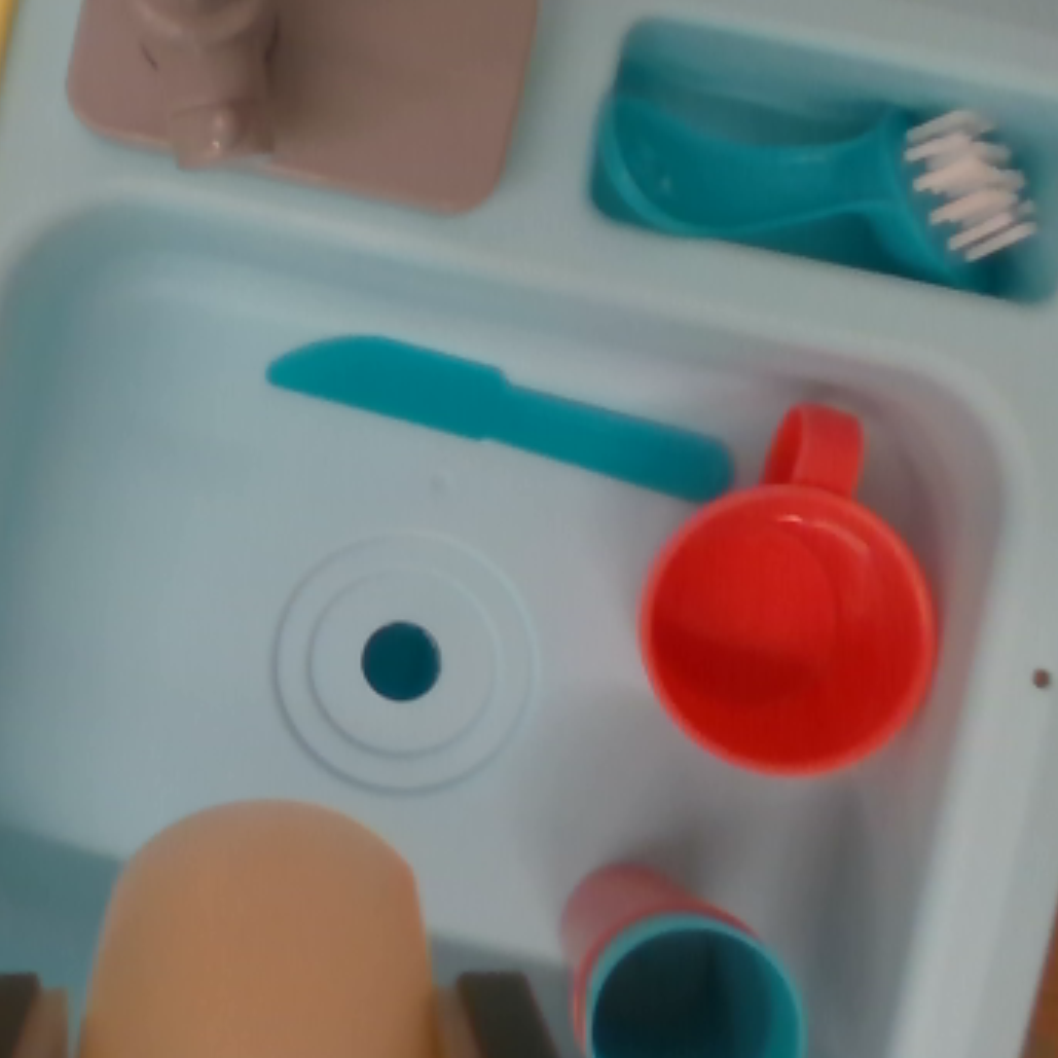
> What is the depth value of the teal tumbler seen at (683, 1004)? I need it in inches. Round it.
approx. 17 inches
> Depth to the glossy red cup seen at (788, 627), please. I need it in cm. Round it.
approx. 42 centimeters
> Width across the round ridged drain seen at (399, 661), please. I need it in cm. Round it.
approx. 6 centimeters
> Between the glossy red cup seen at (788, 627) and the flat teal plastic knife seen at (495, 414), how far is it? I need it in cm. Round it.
approx. 8 centimeters
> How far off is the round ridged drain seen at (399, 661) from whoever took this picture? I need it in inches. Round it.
approx. 17 inches
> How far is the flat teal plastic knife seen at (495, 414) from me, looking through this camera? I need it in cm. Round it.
approx. 43 centimeters
